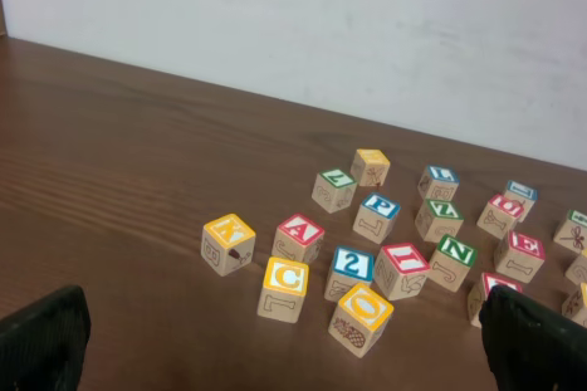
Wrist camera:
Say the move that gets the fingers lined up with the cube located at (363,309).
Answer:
Adjust 5.5 centimetres right and 13.3 centimetres down.
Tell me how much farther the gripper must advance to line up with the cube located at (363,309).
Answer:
13.0 centimetres along the approach axis.
